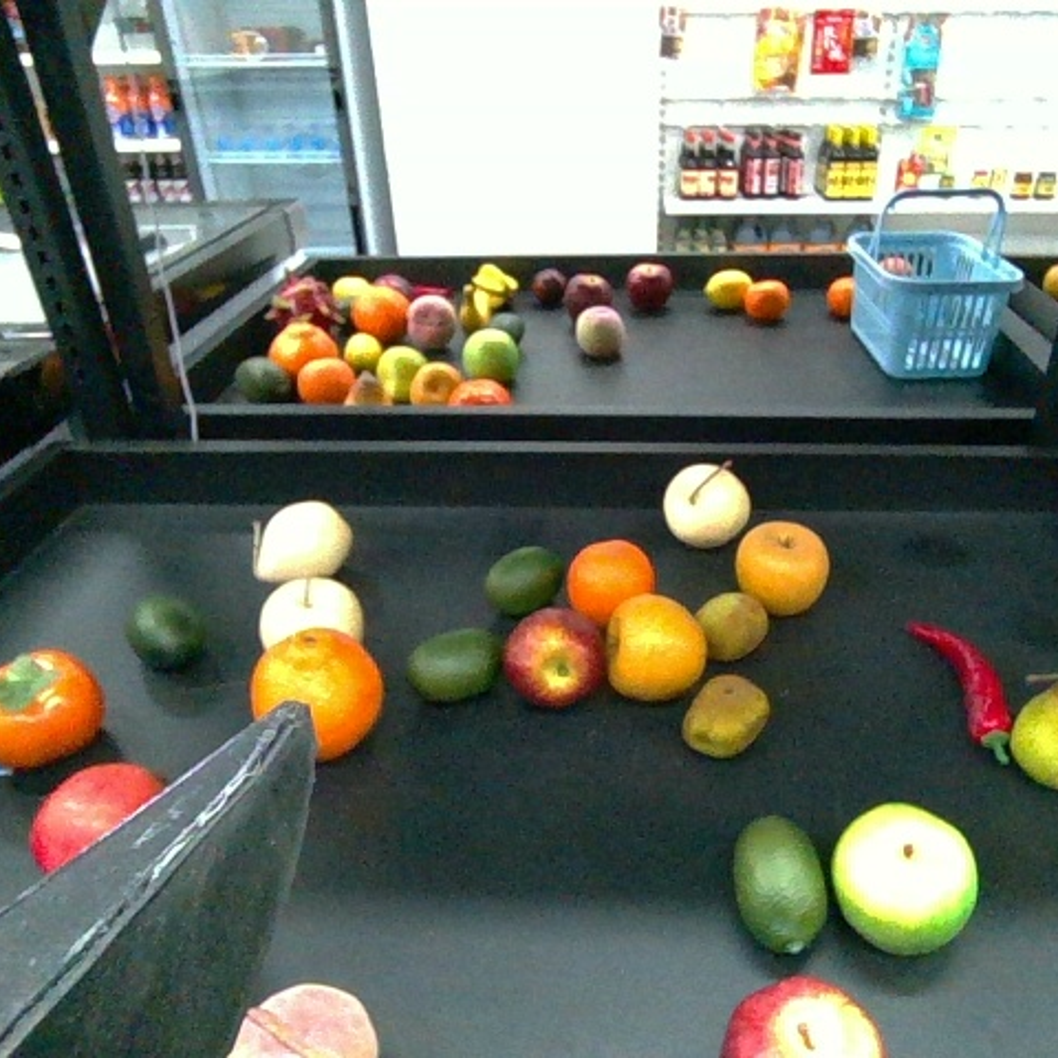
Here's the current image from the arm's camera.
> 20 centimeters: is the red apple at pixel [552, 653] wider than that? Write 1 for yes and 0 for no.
0
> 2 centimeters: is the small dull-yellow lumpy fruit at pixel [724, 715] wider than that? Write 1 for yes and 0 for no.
1
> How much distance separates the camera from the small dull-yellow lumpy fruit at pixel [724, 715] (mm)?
660 millimeters
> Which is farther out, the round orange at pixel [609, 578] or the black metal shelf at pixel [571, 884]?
the round orange
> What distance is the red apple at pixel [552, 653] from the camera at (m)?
0.694 meters
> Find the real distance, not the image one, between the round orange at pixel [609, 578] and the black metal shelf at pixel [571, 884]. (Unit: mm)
283 millimeters
